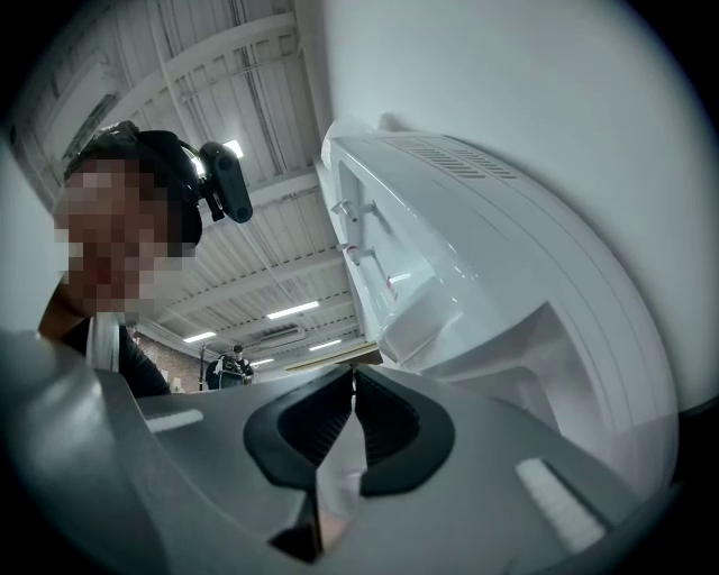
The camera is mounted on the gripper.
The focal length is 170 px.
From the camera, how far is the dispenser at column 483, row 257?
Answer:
9.1 centimeters.
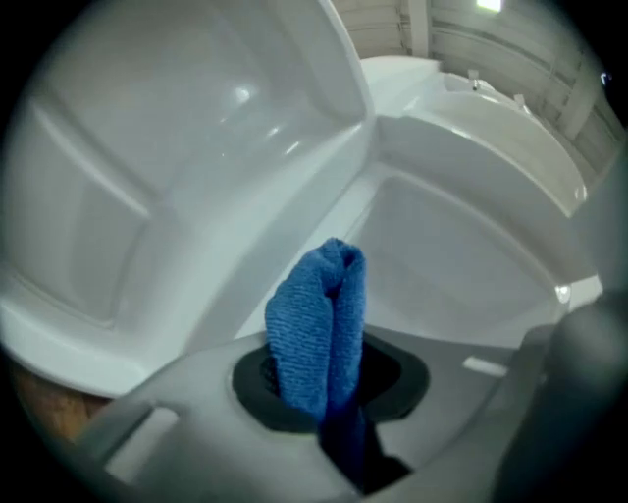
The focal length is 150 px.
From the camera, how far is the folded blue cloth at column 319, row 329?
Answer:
6.7 centimeters.
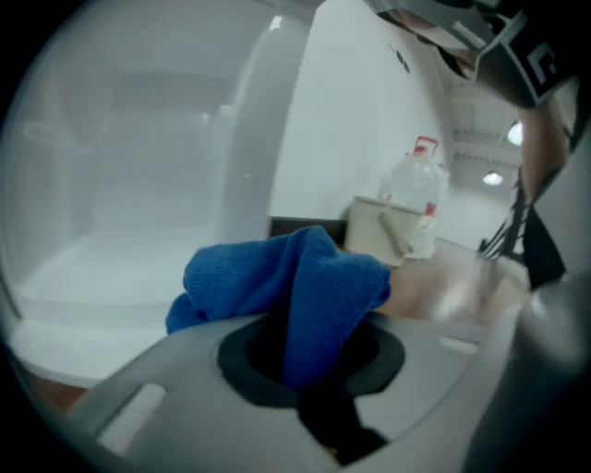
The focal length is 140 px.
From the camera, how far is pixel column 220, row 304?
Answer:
8.1 centimeters.
